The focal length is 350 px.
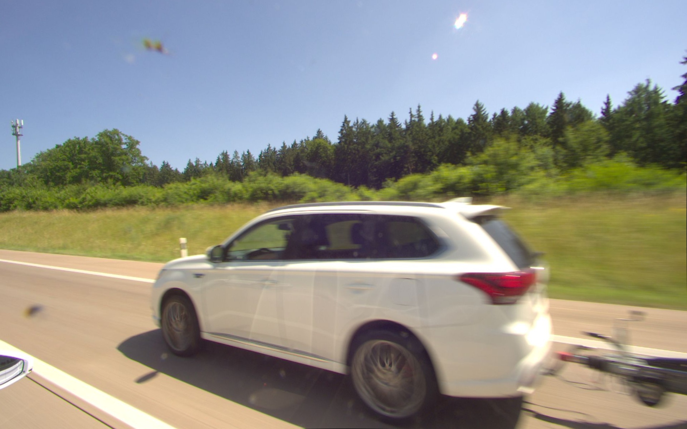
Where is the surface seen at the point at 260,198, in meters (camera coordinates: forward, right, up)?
(27.34, -6.50, 1.67)

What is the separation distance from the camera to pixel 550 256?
86.5 inches

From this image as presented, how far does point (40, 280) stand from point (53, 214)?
126ft

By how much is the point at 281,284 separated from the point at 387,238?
3.59ft

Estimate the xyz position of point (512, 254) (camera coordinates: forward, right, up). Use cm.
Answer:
(248, 119, -23)

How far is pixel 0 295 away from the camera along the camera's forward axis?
758 cm

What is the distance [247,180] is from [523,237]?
2949 centimetres

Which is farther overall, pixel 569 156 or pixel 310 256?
pixel 569 156

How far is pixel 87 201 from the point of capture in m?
43.3

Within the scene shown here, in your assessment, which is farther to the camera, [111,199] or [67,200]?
[67,200]

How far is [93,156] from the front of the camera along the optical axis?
74.5 metres

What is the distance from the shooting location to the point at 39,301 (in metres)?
6.98

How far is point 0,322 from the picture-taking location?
5489mm

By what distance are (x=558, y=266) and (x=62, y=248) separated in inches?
1117

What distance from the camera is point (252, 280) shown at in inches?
135

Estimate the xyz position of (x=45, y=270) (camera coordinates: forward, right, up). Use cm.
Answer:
(1175, -999, -160)

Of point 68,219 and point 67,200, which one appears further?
point 67,200

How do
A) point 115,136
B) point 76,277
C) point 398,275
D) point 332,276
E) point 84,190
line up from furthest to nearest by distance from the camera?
point 115,136
point 84,190
point 76,277
point 332,276
point 398,275

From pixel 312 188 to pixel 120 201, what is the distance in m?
25.4

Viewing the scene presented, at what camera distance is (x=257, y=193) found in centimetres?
2769

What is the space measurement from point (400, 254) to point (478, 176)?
18.6 meters

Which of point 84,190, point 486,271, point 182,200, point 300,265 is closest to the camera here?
point 486,271

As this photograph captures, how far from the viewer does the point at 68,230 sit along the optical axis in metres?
29.2
